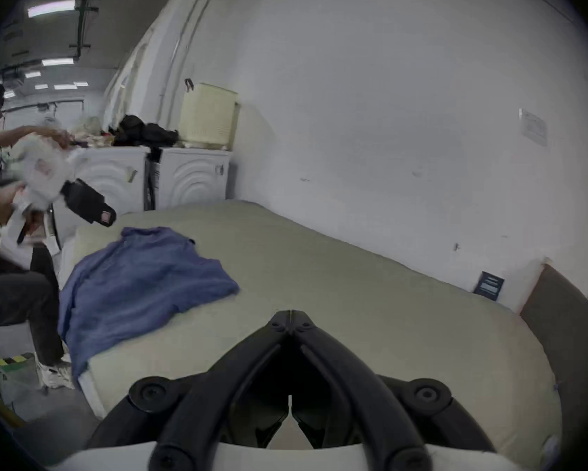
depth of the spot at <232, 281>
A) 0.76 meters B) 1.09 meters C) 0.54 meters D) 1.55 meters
C
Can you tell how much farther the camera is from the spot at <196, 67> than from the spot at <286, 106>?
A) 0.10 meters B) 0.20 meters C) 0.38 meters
C
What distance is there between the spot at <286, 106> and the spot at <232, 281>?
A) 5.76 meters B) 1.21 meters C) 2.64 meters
B
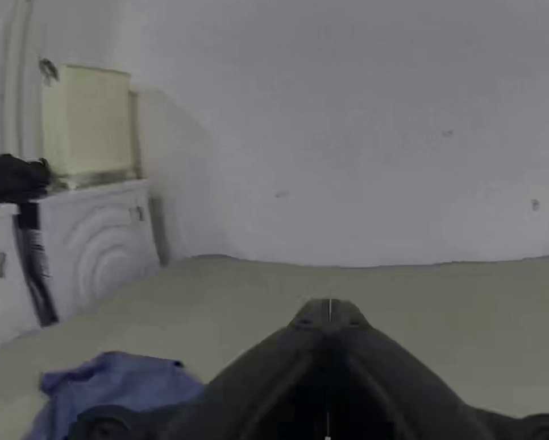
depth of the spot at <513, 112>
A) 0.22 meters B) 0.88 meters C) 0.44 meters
B
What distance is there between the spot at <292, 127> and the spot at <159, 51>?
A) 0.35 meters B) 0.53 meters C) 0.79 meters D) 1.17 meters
C
